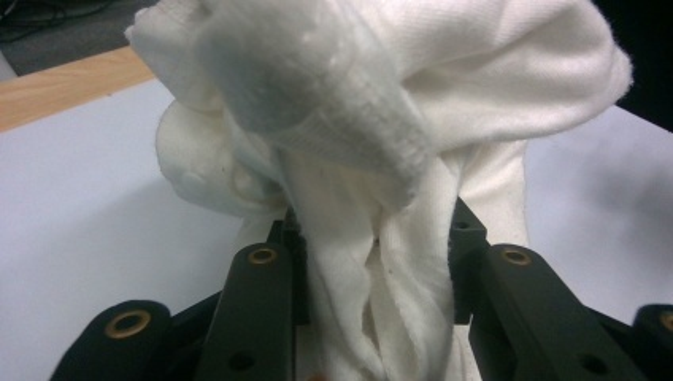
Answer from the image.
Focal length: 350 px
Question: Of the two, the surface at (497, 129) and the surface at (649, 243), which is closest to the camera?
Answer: The surface at (497, 129)

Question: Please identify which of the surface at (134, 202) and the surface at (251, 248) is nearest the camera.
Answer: The surface at (251, 248)

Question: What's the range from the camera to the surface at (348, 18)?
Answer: 5.6 centimetres

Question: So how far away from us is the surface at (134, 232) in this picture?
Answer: 21.1 centimetres

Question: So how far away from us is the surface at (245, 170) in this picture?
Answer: 8.5 centimetres

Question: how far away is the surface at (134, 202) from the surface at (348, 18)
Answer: 21.8 centimetres

